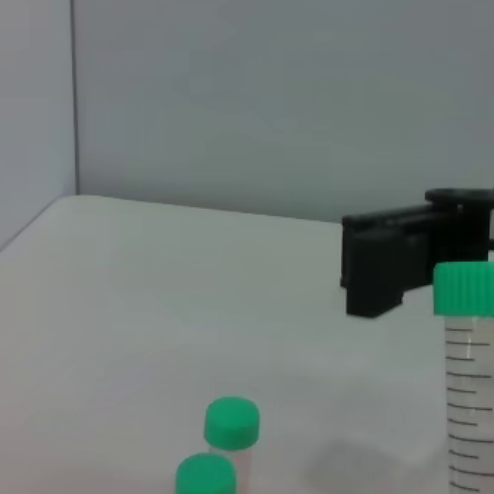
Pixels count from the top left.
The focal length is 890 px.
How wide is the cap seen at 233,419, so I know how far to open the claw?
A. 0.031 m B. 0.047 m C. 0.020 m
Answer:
C
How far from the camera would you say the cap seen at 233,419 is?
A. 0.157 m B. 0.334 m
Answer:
B
